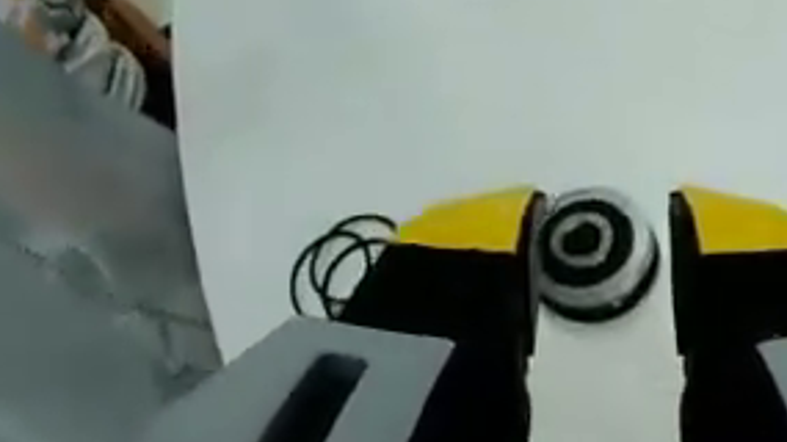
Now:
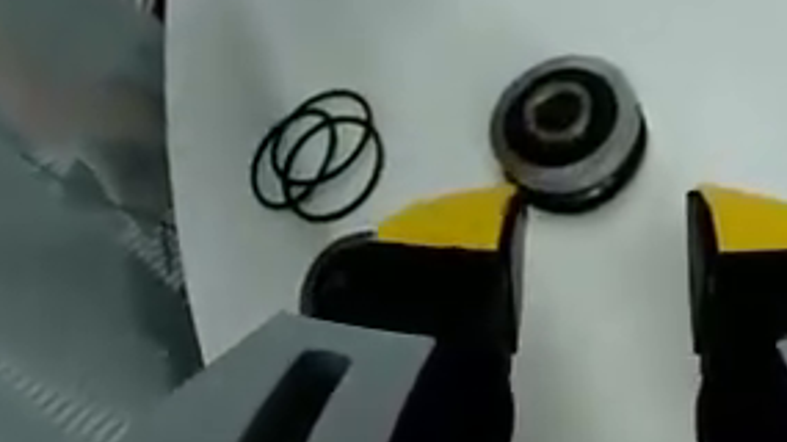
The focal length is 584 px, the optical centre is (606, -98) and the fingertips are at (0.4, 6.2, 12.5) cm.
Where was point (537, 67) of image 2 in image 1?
[560, 198]
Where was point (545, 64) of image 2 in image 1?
[567, 196]
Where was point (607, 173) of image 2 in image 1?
[625, 290]
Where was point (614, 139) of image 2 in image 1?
[631, 262]
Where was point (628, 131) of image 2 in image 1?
[643, 252]
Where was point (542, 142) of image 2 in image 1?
[569, 266]
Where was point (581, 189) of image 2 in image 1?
[602, 302]
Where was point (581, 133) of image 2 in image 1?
[603, 260]
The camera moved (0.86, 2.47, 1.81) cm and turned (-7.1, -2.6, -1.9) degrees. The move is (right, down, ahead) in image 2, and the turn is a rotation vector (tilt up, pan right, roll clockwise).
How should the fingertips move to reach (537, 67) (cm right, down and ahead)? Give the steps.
Same point in image 1: (560, 198)
Lens distortion: too large to triangulate
Depth by eye ~ 16.2 cm
Right of the camera ~ -2.0 cm
Down from the camera ~ 4.7 cm
From the fingertips = (right, down, depth) - fingertips = (-2.0, 4.7, 16.2) - (0.4, 6.2, 12.5) = (-2.4, -1.5, 3.7) cm
Between the fingers? no
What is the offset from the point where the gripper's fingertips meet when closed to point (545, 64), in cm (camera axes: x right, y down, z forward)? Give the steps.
Same point in image 1: (567, 196)
Lens distortion: too large to triangulate
Depth by eye ~ 16.2 cm
Right of the camera ~ -1.8 cm
Down from the camera ~ 4.6 cm
From the fingertips = (right, down, depth) - fingertips = (-1.8, 4.6, 16.2) - (0.4, 6.2, 12.5) = (-2.2, -1.6, 3.7) cm
Between the fingers? no
